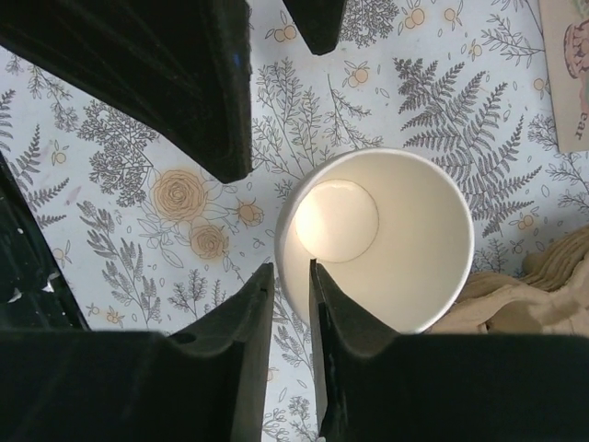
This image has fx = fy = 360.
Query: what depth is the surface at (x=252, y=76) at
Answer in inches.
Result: Roughly 10.5 in from the viewpoint.
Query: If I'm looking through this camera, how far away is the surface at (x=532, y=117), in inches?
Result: The depth is 11.0 in.
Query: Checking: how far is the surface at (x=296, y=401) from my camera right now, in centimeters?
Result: Approximately 30.2 cm.
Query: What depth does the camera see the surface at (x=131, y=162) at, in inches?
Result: Close to 10.6 in.
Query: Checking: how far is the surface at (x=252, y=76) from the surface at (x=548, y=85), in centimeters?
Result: ~22.8 cm
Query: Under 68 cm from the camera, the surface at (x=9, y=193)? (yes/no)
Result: Yes
